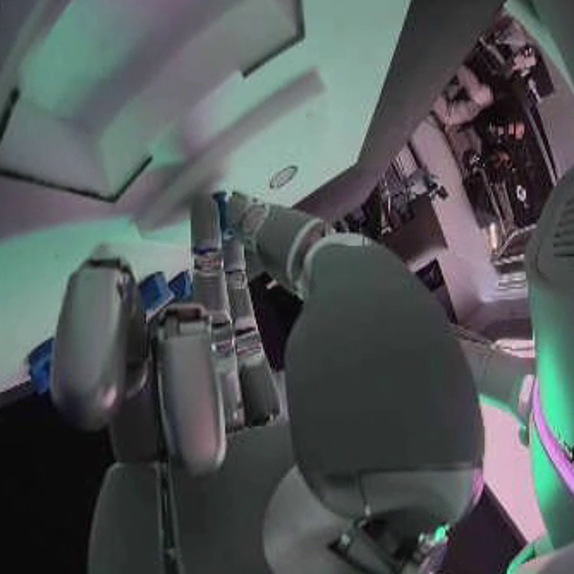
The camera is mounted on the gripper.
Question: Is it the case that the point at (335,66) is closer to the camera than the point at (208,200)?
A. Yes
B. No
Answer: A

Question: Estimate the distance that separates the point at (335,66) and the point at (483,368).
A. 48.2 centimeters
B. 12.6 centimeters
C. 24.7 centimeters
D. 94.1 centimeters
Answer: A

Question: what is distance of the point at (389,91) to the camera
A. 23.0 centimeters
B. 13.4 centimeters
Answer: B

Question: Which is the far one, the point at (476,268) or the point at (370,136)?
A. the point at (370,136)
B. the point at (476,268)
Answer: B

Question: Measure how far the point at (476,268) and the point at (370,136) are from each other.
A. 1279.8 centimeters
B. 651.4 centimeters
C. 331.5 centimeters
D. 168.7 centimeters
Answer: C

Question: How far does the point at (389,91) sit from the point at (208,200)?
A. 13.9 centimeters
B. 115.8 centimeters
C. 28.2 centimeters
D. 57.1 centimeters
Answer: A

